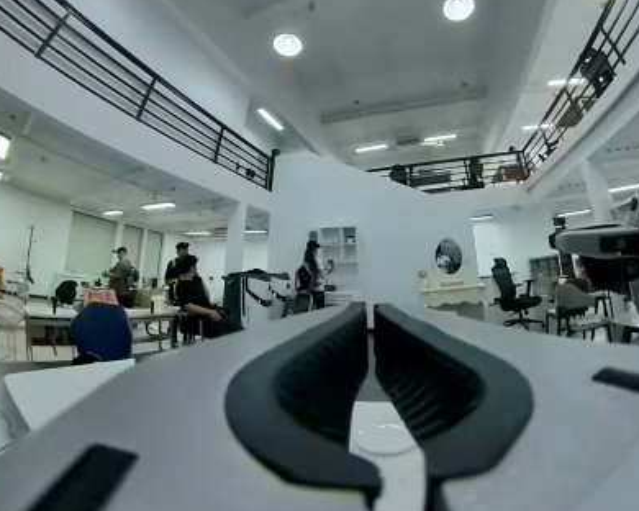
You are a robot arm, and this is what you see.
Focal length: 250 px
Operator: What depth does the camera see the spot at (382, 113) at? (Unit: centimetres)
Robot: 660 centimetres
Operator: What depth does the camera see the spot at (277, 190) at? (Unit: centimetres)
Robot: 534 centimetres
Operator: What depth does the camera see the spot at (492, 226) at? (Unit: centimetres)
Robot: 565 centimetres
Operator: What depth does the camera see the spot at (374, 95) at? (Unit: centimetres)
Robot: 590 centimetres
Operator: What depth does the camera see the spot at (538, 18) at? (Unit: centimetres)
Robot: 193 centimetres
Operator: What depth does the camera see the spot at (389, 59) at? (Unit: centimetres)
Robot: 452 centimetres
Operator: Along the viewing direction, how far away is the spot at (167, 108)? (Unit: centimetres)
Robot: 313 centimetres
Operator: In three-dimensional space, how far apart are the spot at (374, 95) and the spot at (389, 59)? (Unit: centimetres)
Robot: 138 centimetres
